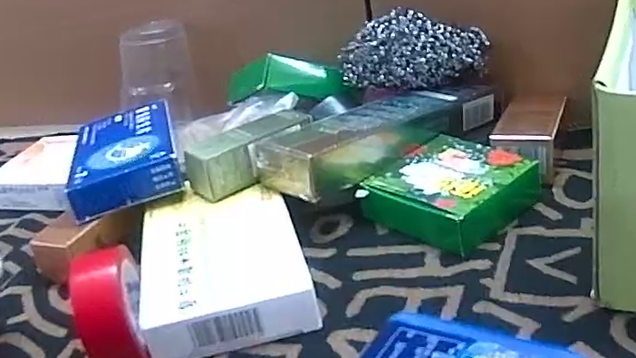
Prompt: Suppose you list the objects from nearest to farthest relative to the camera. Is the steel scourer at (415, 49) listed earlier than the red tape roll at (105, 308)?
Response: No.

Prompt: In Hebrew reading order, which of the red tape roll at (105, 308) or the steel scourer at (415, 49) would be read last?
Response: The red tape roll.

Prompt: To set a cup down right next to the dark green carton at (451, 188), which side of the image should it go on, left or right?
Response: Right.

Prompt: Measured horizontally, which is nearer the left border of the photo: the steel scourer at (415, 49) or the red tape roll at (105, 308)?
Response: The red tape roll.

